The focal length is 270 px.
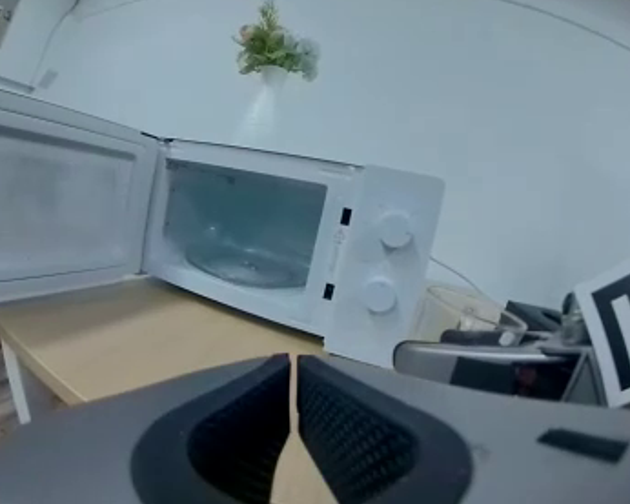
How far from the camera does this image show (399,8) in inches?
38.89

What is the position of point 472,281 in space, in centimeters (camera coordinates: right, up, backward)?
(66.1, -13.2, -109.4)

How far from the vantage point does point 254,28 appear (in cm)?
43.6

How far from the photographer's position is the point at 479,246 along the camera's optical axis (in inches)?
42.17

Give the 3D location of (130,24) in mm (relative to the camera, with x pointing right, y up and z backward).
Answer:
(-1226, 1512, -1232)

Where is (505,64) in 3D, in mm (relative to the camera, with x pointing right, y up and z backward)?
(877, 808, -943)

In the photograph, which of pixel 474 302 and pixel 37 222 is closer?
pixel 37 222

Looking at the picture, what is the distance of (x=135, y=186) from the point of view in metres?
0.370

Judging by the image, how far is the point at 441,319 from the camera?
0.628 metres

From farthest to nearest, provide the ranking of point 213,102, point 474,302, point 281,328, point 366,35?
1. point 213,102
2. point 366,35
3. point 474,302
4. point 281,328

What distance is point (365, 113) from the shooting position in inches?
42.63

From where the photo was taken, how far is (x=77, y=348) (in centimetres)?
23.3

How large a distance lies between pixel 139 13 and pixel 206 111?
1073 mm

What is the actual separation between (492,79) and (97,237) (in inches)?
57.87

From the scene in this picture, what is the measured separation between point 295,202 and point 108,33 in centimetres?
209.2

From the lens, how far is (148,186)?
15.50 inches

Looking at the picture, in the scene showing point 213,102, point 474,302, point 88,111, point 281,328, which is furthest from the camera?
point 88,111

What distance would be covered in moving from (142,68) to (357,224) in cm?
176.9

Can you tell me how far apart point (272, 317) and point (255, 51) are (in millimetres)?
512

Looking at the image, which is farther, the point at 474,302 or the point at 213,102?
the point at 213,102

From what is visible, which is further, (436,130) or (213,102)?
(213,102)

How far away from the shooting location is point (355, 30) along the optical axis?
1.037 metres

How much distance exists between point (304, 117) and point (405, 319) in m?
1.060
